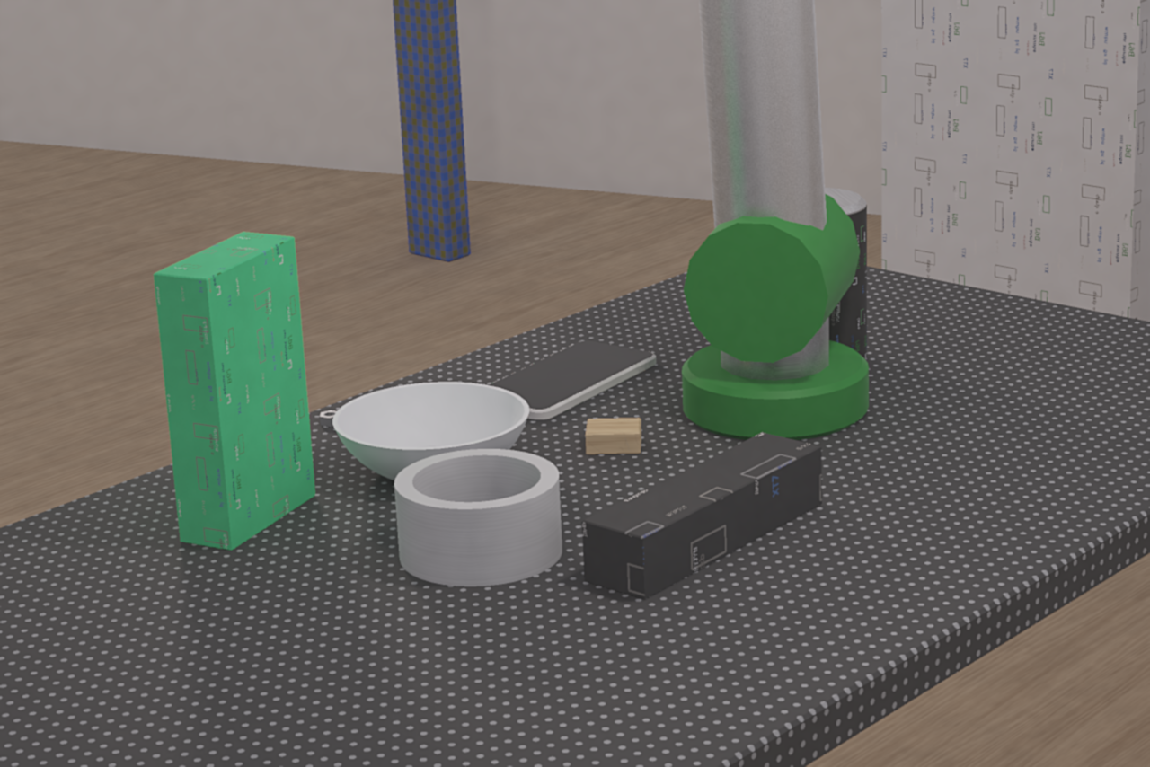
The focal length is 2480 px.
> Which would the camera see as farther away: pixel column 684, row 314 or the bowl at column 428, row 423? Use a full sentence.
In terms of distance to the camera, between pixel column 684, row 314 and the bowl at column 428, row 423 the larger belongs to pixel column 684, row 314.
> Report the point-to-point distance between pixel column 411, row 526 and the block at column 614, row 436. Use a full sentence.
Taking depth into account, pixel column 411, row 526 and the block at column 614, row 436 are 0.22 m apart.
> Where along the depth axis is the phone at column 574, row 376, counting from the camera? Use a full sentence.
The range from the camera to the phone at column 574, row 376 is 1.75 m.
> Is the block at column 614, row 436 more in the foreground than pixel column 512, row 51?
yes
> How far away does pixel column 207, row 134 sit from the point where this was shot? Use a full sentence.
Relative to the camera, pixel column 207, row 134 sits at a depth of 5.74 m.
